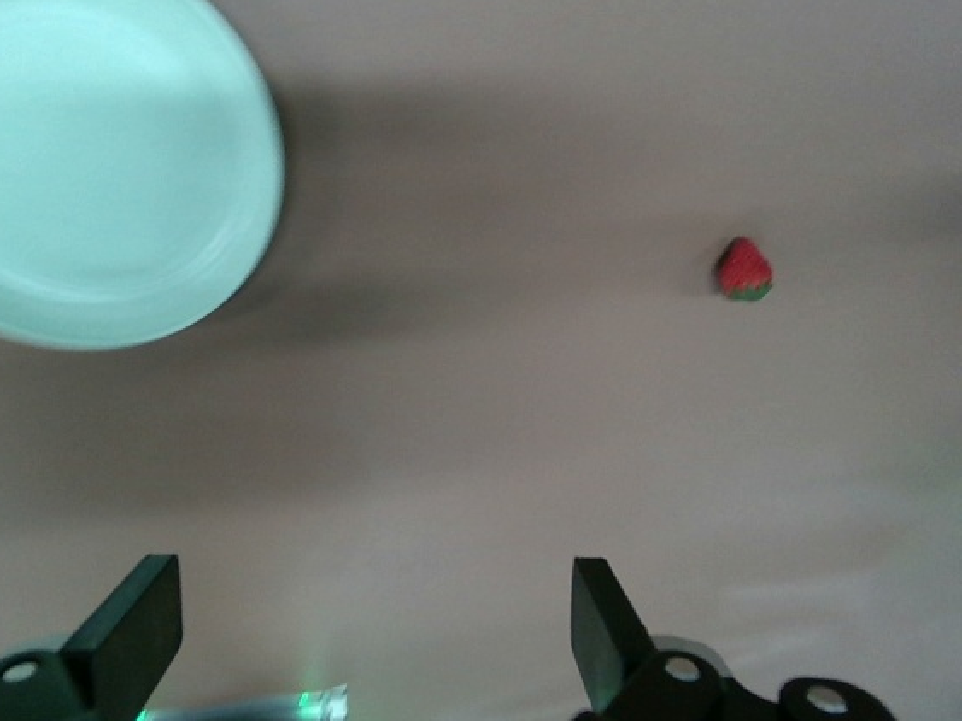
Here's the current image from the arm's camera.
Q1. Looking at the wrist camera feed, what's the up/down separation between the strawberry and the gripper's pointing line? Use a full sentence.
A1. In end-effector coordinates, the vertical delta from the gripper's pointing axis to the strawberry is 71 mm up.

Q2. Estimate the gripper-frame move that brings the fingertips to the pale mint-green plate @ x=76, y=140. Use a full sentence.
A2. It's 159 mm to the left, 136 mm up and 170 mm forward in the gripper's frame.

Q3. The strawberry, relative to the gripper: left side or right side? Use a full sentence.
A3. Relative to the end effector, the strawberry falls on the right.

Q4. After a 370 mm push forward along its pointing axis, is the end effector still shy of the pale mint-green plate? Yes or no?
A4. no

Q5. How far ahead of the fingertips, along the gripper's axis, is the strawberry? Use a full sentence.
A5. In the gripper's forward direction, the gap from the tips to the strawberry measures 247 mm.

